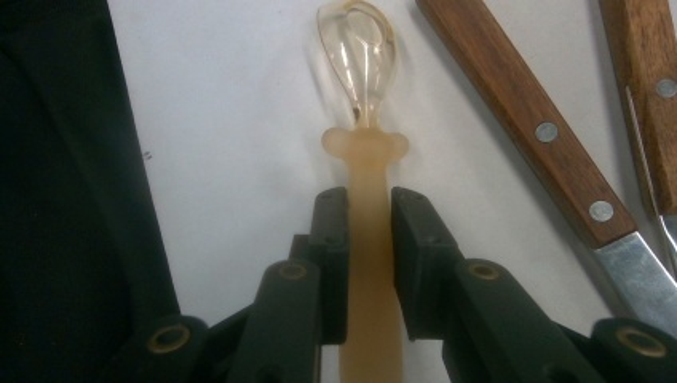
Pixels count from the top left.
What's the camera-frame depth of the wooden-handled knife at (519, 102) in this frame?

about 0.106 m

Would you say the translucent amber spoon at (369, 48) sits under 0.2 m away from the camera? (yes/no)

yes

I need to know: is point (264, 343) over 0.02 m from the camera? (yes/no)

yes

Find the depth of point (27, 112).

about 0.161 m

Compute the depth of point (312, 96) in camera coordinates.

about 0.120 m

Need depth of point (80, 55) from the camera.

about 0.166 m

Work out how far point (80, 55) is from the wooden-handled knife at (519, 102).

about 0.194 m

